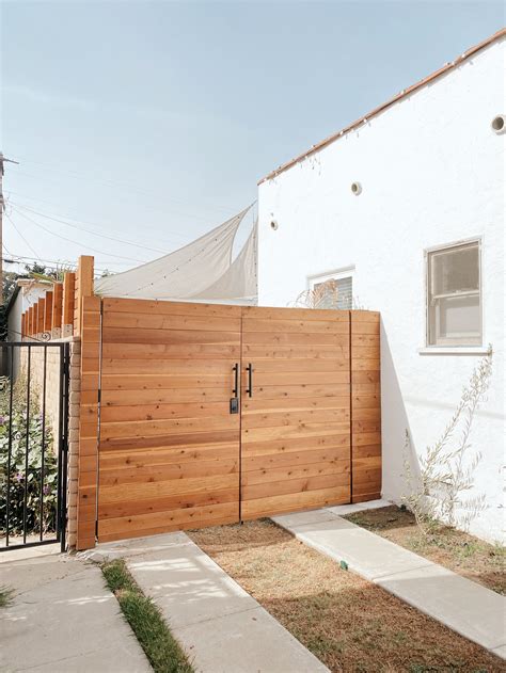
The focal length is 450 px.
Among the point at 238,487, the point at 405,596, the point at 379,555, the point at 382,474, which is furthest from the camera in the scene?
the point at 382,474

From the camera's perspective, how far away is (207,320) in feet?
14.8

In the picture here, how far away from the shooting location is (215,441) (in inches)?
179

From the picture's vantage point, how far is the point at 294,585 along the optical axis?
342 cm

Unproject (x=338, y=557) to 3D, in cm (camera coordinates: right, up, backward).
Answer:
(74, -190, -385)

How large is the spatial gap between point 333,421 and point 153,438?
211 cm

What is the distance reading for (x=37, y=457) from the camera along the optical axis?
4910 mm

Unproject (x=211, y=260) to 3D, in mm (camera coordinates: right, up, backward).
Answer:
(-694, 1280, -7547)

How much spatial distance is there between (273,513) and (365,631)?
6.79 feet

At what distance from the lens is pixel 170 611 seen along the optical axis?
9.82 ft

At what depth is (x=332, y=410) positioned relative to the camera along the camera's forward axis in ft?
17.0

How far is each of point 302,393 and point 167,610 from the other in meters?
2.61

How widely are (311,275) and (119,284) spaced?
303 cm

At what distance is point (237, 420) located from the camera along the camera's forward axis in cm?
464

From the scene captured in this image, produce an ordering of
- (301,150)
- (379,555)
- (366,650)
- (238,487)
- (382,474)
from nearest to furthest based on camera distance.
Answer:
(366,650)
(379,555)
(238,487)
(382,474)
(301,150)

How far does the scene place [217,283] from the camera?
7.90 metres

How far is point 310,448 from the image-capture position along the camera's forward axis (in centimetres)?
502

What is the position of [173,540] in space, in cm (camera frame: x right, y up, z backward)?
(-74, -190, -417)

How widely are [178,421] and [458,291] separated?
3.20 metres

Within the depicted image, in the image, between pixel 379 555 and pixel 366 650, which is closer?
pixel 366 650

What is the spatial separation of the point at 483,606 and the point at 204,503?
8.21ft

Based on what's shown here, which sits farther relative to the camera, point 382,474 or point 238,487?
point 382,474
